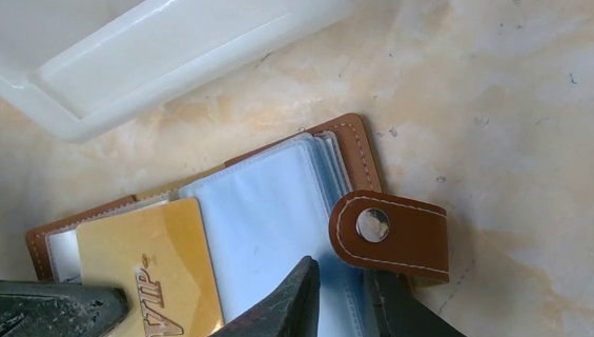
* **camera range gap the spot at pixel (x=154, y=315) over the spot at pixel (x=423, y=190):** 3.5 cm
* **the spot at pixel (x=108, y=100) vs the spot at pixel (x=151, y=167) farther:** the spot at pixel (x=151, y=167)
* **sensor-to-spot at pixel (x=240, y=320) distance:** 9.4 cm
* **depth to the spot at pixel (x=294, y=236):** 15.5 cm
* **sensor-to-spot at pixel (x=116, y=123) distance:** 17.3 cm
